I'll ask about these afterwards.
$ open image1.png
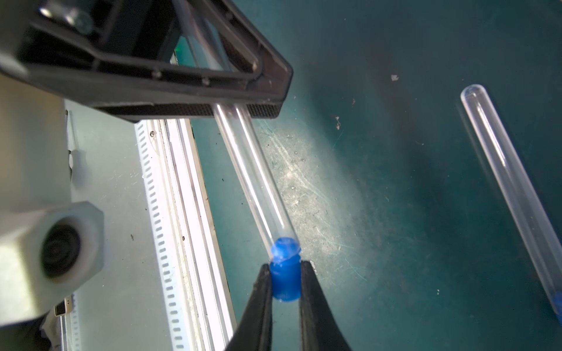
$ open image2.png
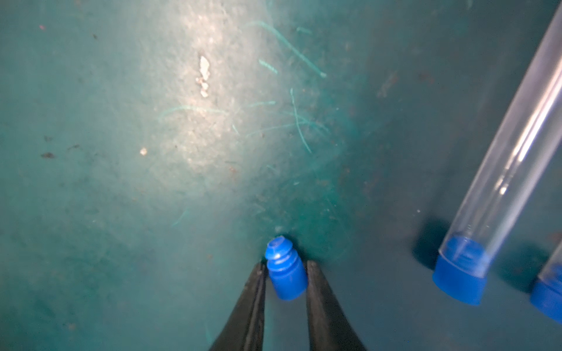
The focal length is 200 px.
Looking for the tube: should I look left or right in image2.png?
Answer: Right.
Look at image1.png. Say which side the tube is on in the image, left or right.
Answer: Right.
